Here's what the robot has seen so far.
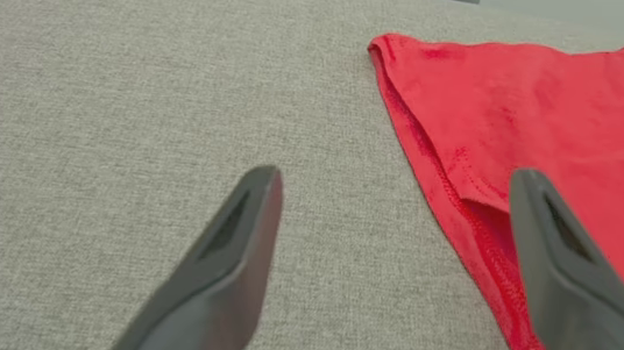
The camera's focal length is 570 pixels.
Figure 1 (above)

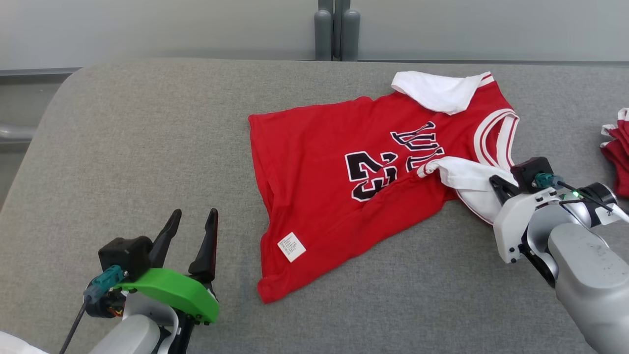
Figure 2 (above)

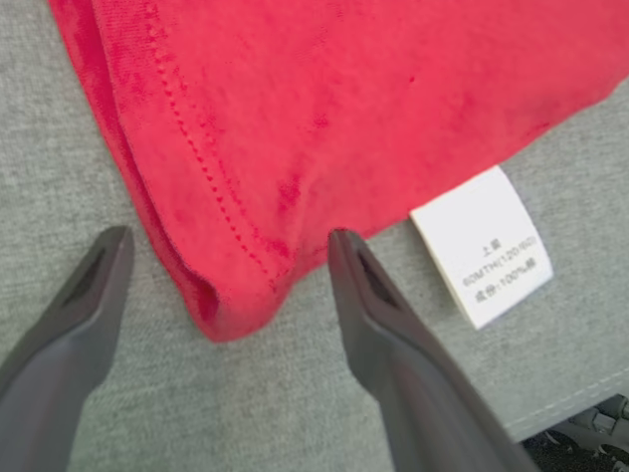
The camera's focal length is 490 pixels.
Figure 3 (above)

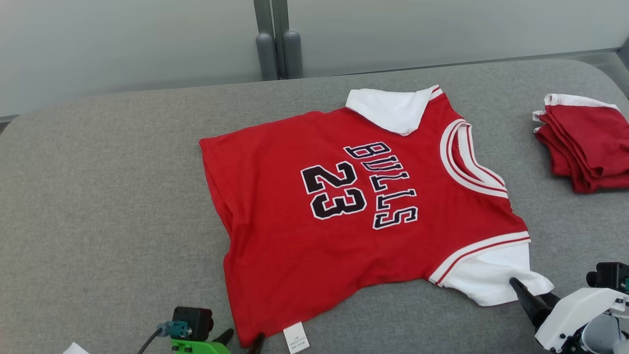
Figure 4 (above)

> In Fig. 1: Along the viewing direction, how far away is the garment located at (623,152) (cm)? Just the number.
28.5
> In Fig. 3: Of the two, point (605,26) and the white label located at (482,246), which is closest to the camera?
white label located at (482,246)
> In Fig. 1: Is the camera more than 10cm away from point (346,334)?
yes
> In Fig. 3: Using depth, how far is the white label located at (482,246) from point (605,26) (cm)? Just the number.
7.8
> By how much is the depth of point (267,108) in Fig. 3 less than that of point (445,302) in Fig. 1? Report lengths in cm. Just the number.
11.1
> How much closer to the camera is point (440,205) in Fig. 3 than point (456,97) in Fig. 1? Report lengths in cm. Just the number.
17.5
